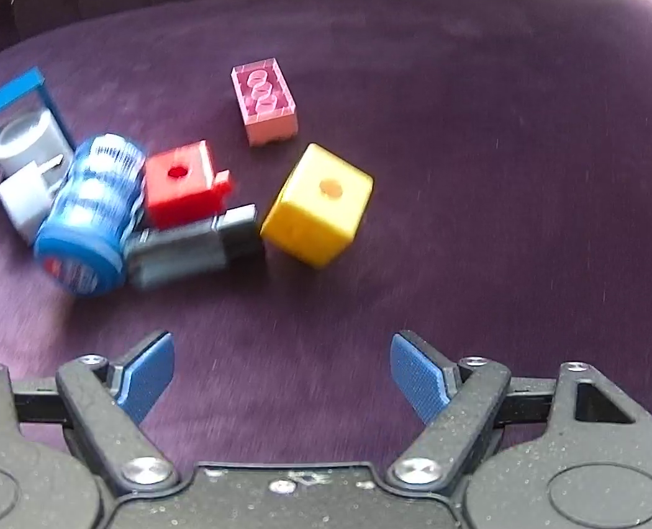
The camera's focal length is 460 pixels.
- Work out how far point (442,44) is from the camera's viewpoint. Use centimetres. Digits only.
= 33.5
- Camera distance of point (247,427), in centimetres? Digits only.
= 18.7
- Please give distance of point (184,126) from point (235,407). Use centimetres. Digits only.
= 19.3
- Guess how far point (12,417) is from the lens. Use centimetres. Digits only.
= 6.3
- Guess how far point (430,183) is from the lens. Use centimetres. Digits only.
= 25.3
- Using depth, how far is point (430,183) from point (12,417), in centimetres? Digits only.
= 23.2
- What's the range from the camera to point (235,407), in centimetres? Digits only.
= 19.2
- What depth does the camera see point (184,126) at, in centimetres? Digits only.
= 29.2
